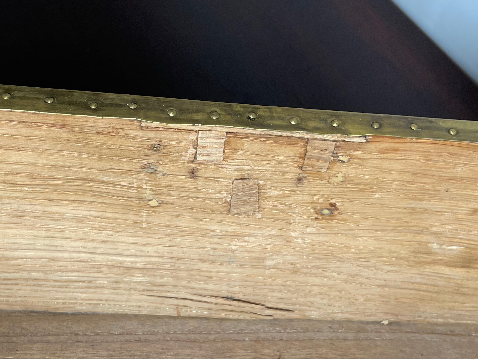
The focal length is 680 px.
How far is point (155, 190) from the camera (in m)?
0.329
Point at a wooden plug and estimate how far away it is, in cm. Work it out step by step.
Pixel: (244, 197)
Endpoints: (242, 214), (247, 179)
Size in the image = √((247 − 242)² + (214 − 179)²) = 35 px
Physical size ≈ 1.7 cm
Depth = focal length × physical size ÷ size in the image = 680 × 1.7 ÷ 35 = 33.0 cm
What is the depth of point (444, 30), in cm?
32.5
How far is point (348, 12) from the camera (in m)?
0.336
